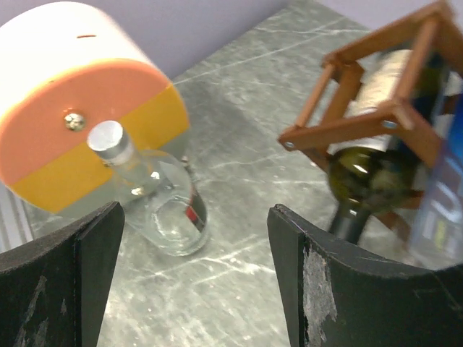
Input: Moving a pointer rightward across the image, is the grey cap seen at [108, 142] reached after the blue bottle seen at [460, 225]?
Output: no
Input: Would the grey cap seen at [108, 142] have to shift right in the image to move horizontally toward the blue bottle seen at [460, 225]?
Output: yes
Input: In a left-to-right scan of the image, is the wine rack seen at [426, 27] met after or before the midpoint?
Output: after
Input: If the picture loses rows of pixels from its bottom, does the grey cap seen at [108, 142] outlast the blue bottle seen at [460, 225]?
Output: yes
